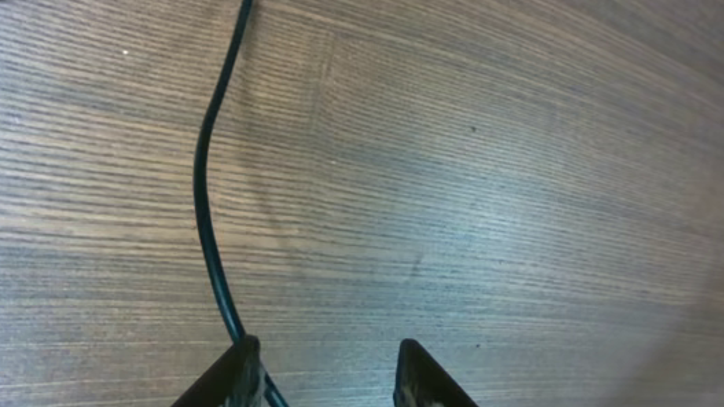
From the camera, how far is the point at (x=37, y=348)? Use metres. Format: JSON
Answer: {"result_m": 0.151}
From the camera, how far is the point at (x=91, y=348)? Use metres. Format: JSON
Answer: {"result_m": 0.159}
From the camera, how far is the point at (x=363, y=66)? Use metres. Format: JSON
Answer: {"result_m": 0.191}
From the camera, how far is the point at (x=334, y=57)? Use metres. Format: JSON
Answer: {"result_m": 0.184}
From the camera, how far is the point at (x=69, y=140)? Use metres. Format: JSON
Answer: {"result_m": 0.146}
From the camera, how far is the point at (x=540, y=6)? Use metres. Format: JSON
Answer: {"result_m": 0.230}
